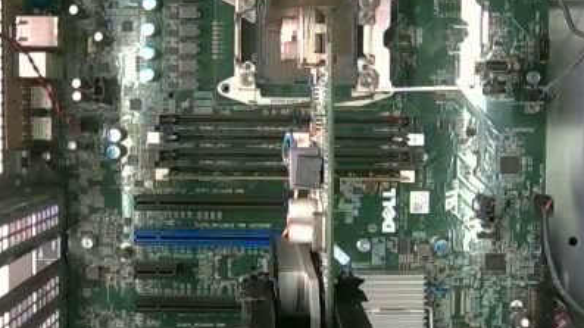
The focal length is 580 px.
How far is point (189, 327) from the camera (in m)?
0.346
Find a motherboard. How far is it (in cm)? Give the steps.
Location: (183, 149)
Opposite edges: (31, 123), (543, 123)
Size in pixels = 543 - 31 = 512 px
Physical size ~ 29.7 cm
Distance from the camera = focal length * physical size / size in pixels = 580 * 29.7 / 512 = 33.6 cm
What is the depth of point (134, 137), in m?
0.343
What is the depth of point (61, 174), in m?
0.345
